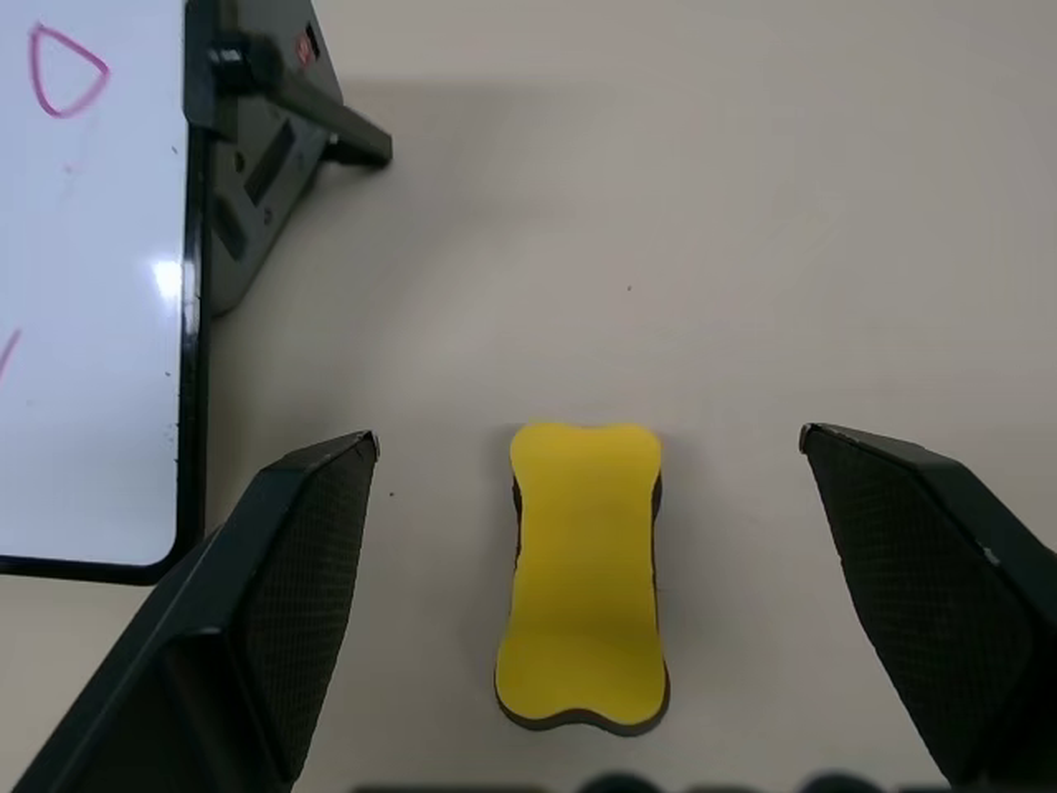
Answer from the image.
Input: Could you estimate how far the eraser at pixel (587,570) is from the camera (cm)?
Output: 15.3
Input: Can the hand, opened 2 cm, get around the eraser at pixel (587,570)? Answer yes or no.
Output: No.
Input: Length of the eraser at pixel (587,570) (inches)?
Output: 2.8
